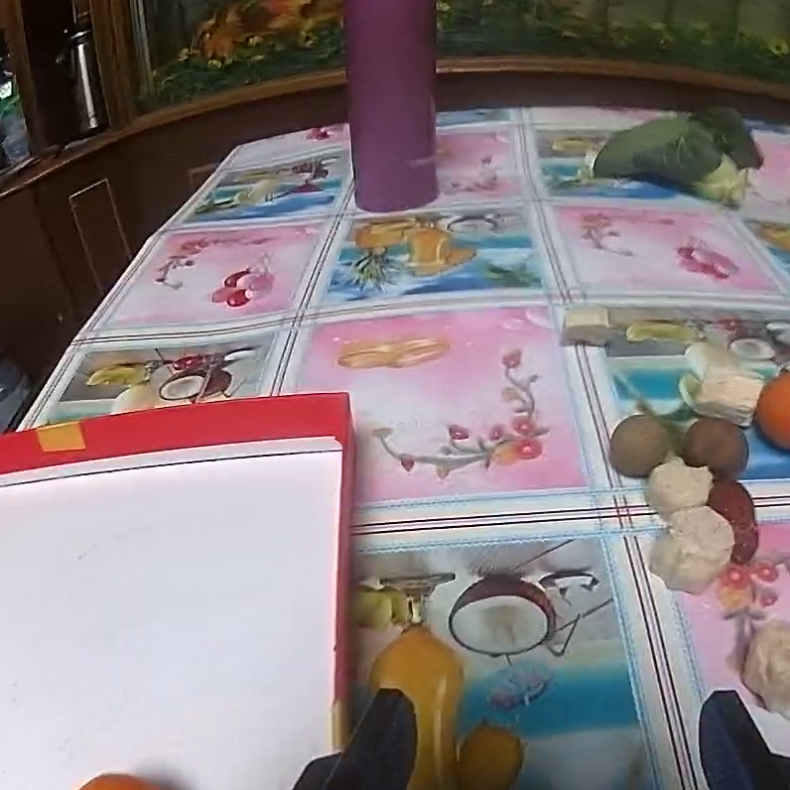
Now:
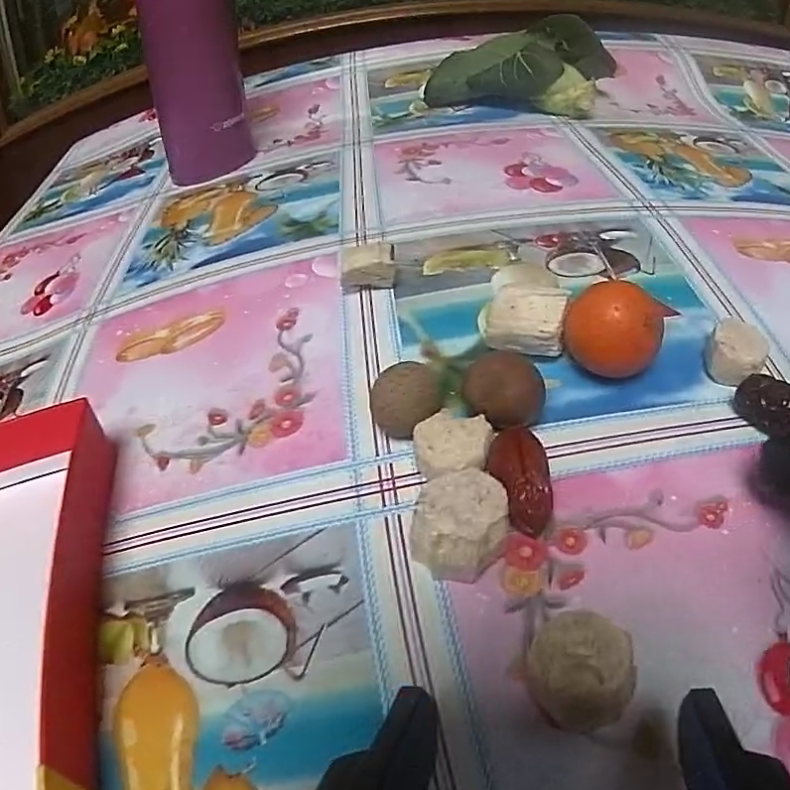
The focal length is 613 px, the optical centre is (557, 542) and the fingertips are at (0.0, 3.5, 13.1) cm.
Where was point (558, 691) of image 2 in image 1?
[776, 674]
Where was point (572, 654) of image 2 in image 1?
[787, 649]
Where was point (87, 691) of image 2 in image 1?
[351, 648]
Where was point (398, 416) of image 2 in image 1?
[638, 458]
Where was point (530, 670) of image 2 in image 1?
[753, 660]
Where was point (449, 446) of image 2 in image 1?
[682, 487]
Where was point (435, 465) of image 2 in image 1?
[671, 501]
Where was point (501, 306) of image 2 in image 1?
[712, 381]
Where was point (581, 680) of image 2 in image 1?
out of view
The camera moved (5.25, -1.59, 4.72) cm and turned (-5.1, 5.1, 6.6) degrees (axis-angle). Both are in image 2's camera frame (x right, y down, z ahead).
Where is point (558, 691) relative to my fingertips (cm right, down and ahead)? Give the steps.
In image 1: (776, 674)
Lens distortion: too large to triangulate
Depth ≈ 13.1 cm
Right of the camera = (x - centre x) * depth / focal length = (558 - 557) * 13.1 / 613 = 0.0 cm
Down from the camera = (y - centre y) * depth / focal length = (691 - 542) * 13.1 / 613 = 3.2 cm
Offset = (right, down, depth) - fingertips = (0.0, 3.2, 13.1) - (0.0, 3.5, 13.1) = (0.0, -0.3, 0.0) cm
Would closing now pinch that exact spot? yes
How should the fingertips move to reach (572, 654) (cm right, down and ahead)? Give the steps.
In image 1: (787, 649)
Lens distortion: too large to triangulate
Depth ≈ 13.6 cm
Right of the camera = (x - centre x) * depth / focal length = (572 - 557) * 13.6 / 613 = 0.3 cm
Down from the camera = (y - centre y) * depth / focal length = (654 - 542) * 13.6 / 613 = 2.5 cm
Offset = (right, down, depth) - fingertips = (0.3, 2.5, 13.6) - (0.0, 3.5, 13.1) = (0.3, -1.0, 0.5) cm
Would closing now pinch that exact spot? maybe
